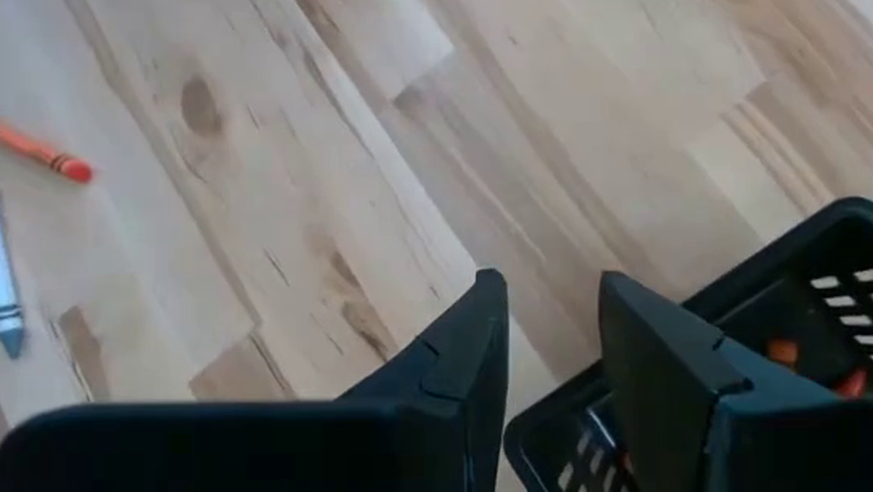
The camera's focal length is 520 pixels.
Operator: Do you know how far the fingertips are from the grey crayon at column 2, row 284? Answer in cm.
Robot: The grey crayon at column 2, row 284 sits 28.0 cm from the gripper's fingertips.
Operator: Left of the end effector or right of it, where's the orange-red at column 40, row 153?
Robot: With respect to the fingers, the orange-red at column 40, row 153 is located on the left.
Operator: how far ahead of the gripper tips is the orange-red at column 40, row 153 along its axis
Answer in cm.
Robot: Projected onto the approach axis, the distance from the fingertips to the orange-red at column 40, row 153 comes to 14.1 cm.
